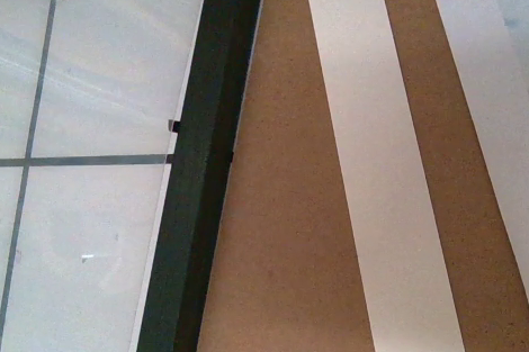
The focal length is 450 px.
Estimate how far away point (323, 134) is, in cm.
15.0
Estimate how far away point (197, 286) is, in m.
0.156
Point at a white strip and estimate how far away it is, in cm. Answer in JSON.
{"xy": [408, 290], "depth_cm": 13.3}
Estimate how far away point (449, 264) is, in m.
0.129
